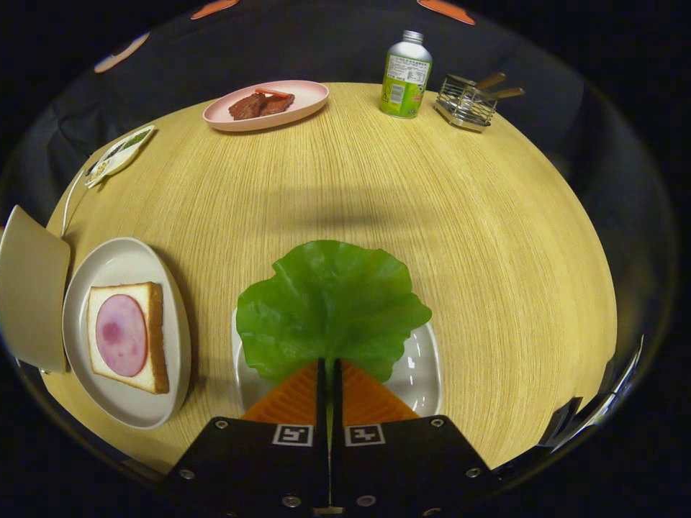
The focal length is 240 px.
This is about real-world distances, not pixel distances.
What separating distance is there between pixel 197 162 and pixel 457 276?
0.333 m

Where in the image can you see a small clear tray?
(421, 367)

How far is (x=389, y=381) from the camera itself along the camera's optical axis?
0.146 m

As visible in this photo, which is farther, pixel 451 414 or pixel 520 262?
pixel 520 262

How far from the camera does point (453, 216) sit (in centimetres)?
21.2

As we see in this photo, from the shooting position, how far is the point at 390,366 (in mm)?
136

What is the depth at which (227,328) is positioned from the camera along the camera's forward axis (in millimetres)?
158

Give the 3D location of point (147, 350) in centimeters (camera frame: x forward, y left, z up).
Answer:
(11.9, 15.0, -7.8)

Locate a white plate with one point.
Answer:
(112, 262)

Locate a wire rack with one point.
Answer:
(467, 104)

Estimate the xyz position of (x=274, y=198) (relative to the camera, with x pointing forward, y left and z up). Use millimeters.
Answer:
(214, 67, 68)

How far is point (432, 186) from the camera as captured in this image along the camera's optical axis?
22.6cm

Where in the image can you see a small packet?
(119,155)

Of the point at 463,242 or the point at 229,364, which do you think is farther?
the point at 463,242

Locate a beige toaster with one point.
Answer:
(31, 288)

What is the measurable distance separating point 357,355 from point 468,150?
0.317 metres

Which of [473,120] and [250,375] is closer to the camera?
[250,375]

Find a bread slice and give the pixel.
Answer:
[127, 337]

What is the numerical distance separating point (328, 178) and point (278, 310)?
156 millimetres

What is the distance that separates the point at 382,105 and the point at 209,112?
0.282m

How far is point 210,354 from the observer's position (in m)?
0.147

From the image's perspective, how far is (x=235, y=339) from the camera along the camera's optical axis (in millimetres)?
153

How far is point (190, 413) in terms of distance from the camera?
121 mm
